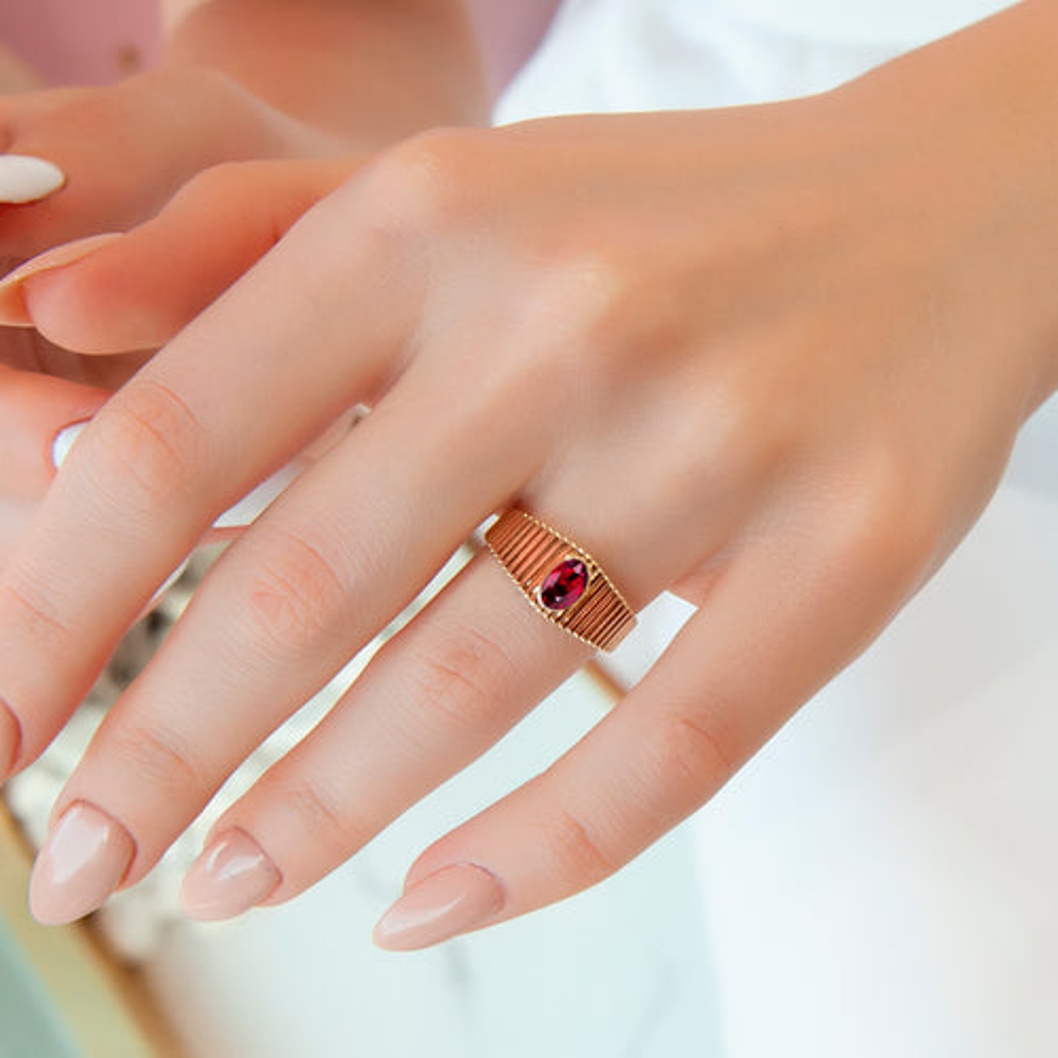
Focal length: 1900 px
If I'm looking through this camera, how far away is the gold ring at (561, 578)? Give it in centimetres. 20.8 centimetres.
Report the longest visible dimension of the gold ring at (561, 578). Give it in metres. 0.019 metres.
